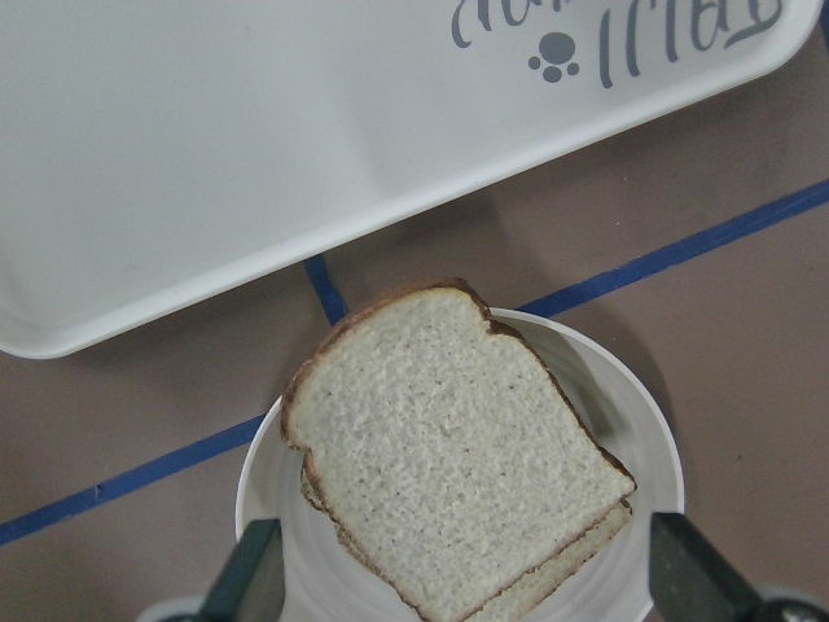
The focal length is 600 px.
Depth aside, aligning with the plate at (329, 586) needs a move of 5.5 cm left and 8.5 cm down.
The remaining forward travel before the fingers are even with the bread is 7.2 cm.
To be level with the plate at (329, 586), the gripper must still advance 12.1 cm.
